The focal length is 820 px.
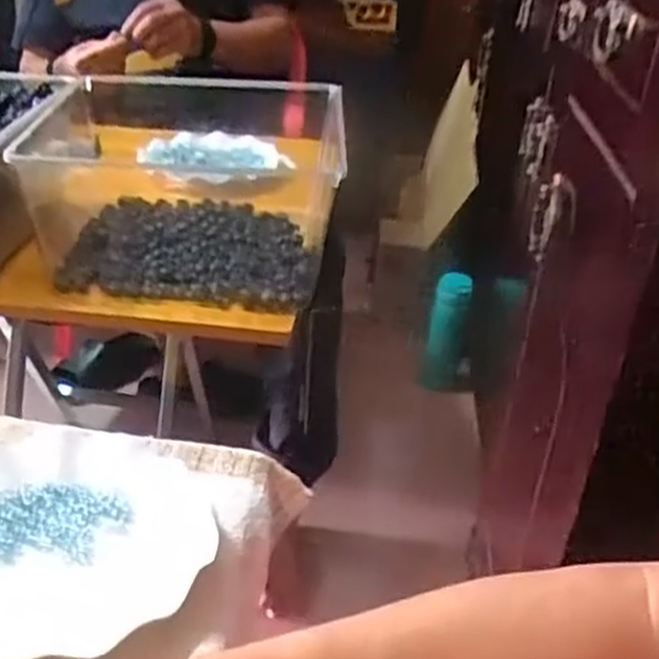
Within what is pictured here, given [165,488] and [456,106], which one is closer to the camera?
[165,488]

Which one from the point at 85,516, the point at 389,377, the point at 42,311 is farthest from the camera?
the point at 389,377

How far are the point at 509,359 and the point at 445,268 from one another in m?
0.213

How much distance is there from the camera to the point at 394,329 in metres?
1.665

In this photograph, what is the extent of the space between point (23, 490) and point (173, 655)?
0.161 metres

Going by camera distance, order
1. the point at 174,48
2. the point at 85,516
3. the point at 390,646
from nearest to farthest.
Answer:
1. the point at 390,646
2. the point at 85,516
3. the point at 174,48

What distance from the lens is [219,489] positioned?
0.541 metres

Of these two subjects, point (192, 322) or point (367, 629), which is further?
point (192, 322)

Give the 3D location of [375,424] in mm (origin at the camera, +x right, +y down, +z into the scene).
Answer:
(91, 198, 1711)

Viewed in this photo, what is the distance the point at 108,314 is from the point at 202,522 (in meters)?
0.326

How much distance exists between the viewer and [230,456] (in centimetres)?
57.3

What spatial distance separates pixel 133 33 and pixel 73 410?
61.9cm

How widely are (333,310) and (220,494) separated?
3.579 ft

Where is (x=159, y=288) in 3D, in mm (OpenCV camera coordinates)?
(-165, -38, 787)

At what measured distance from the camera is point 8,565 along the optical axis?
1.518ft

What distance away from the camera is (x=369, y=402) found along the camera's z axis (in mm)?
1703

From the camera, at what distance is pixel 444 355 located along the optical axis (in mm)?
1635

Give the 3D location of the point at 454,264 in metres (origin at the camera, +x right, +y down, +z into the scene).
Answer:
(0.227, -0.116, 1.579)

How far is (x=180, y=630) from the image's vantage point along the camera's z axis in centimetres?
42.7

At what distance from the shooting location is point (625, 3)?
0.663 meters

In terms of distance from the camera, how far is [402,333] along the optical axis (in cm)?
166.5

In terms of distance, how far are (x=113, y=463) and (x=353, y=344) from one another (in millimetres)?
1149
